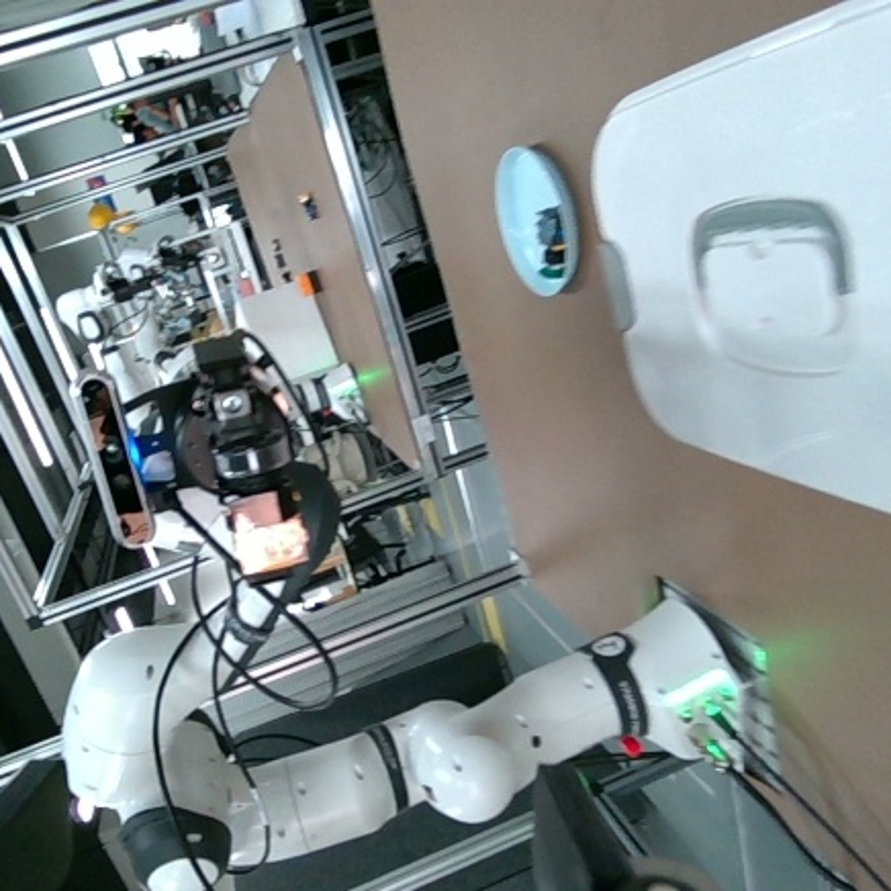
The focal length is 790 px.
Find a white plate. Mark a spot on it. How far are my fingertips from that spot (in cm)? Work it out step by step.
Where the fingertips would meet: at (308, 781), depth ~ 16.4 cm
White plate: at (534, 199), depth ~ 96.4 cm
Ahead = object depth - fingertip depth = 96.4 - 16.4 = 80.0 cm
Right of the fingertips ~ 22.3 cm
Down from the fingertips ~ -42.0 cm
Distance = sqrt(ahead**2 + right**2 + down**2) = sqrt(80.0**2 + 22.3**2 + (-42.0)**2) = 93.1 cm
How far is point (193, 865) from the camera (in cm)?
76.2
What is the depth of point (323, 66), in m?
1.876
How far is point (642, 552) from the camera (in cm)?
105.6
